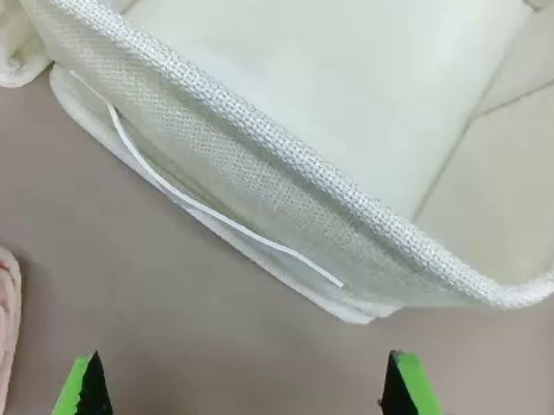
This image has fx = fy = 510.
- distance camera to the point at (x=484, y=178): 0.224 meters
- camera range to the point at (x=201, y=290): 0.246 meters
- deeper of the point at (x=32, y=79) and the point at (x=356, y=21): The point at (x=356, y=21)
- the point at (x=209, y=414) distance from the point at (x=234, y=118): 0.168 meters
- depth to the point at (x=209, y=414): 0.235 meters
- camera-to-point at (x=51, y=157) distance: 0.243 meters
